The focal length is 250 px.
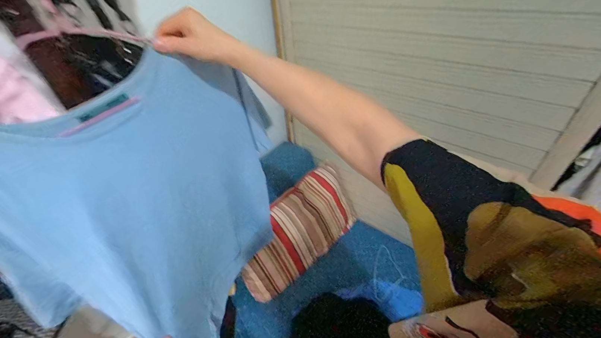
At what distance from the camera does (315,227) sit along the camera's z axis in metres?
1.138

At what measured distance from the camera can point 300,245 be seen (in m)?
1.097

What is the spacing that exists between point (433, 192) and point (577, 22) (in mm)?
147

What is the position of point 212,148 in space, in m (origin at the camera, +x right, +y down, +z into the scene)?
(-0.186, -0.043, 0.536)

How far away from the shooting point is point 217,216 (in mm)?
600

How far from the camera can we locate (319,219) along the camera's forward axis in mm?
1161

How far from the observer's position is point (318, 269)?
114.9 cm

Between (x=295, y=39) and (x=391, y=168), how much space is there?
963 millimetres

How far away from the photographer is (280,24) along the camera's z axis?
104.6cm

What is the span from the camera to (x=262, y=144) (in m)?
0.593

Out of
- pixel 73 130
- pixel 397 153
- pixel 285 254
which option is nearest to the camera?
pixel 397 153

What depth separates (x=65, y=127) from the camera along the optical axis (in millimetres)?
339

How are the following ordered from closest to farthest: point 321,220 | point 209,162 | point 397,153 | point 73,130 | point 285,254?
point 397,153, point 73,130, point 209,162, point 285,254, point 321,220

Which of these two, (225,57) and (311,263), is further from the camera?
(311,263)

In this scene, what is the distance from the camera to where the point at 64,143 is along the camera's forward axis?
0.338 metres

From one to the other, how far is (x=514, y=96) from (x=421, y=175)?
114mm

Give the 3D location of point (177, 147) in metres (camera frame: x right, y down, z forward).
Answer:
(-0.235, -0.040, 0.484)

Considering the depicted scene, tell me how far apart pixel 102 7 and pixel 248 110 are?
282 mm

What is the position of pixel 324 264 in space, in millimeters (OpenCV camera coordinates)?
(111, 439, 1164)

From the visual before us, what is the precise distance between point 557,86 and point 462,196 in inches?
4.42

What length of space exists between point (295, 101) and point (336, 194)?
3.078 feet

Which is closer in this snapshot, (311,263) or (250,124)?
(250,124)

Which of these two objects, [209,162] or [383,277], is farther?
[383,277]
